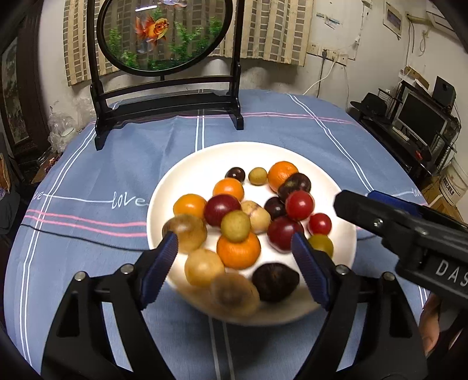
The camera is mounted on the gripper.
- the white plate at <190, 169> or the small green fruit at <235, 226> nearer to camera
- The small green fruit
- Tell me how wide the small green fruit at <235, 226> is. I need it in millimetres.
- Around 28 mm
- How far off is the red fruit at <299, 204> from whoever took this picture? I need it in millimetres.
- Around 163 mm
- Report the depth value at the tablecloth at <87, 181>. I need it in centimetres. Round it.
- Around 25 cm
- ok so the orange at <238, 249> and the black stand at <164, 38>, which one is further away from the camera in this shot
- The black stand
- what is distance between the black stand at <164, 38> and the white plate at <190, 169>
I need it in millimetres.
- Around 302 mm
